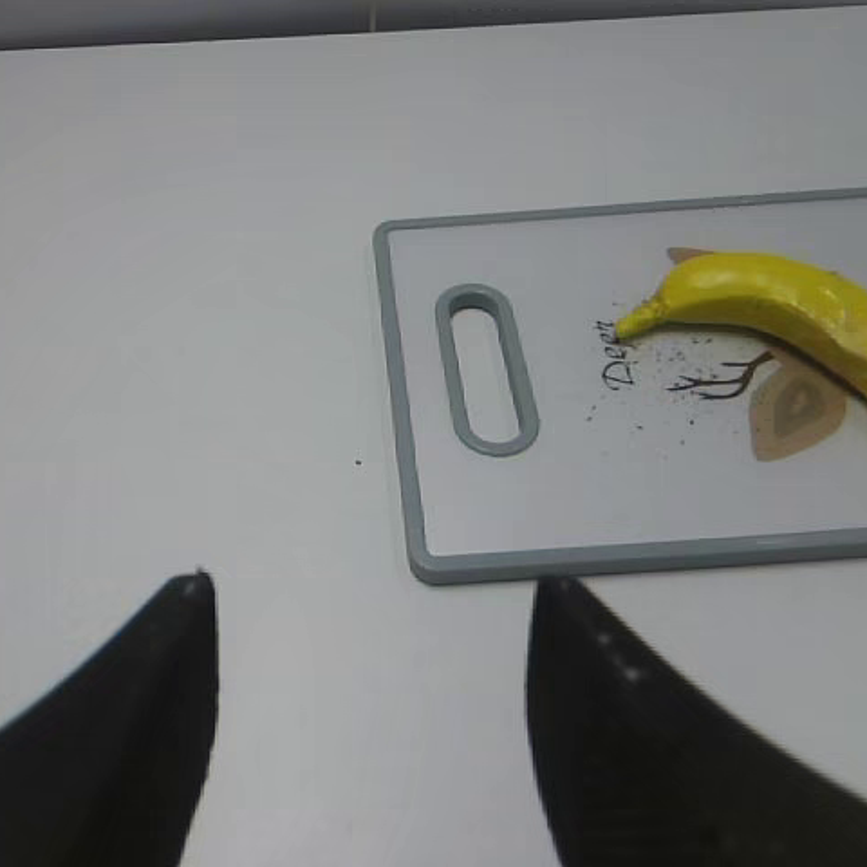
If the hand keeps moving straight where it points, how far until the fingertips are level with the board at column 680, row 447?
0.272 metres

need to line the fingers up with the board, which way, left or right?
Right

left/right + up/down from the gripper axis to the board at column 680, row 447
Right 0.143 metres and down 0.086 metres

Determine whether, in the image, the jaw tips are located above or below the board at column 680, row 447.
Below

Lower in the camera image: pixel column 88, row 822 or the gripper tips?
Pixel column 88, row 822

